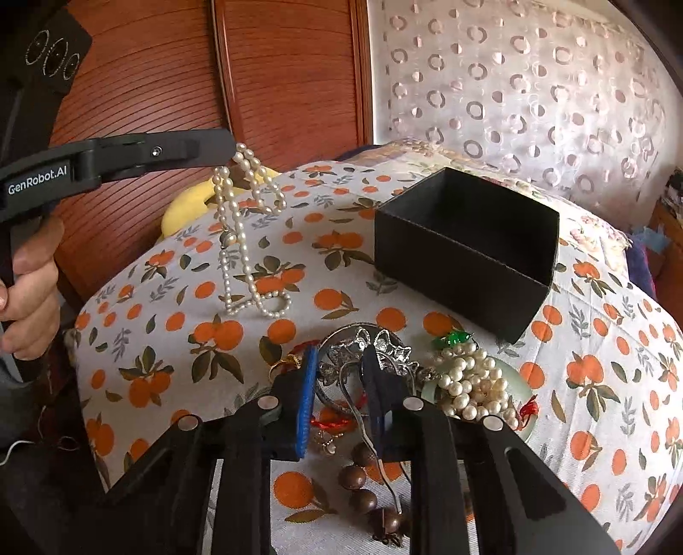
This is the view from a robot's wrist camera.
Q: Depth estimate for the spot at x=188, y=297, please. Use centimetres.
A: 21.1 centimetres
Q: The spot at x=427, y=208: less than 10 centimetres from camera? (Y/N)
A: N
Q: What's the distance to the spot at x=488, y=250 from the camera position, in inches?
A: 9.0 inches
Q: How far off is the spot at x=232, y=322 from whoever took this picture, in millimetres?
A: 188 millimetres
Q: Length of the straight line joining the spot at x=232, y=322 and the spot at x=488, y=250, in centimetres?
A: 24.0 centimetres
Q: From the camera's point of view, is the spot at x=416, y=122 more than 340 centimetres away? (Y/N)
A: N
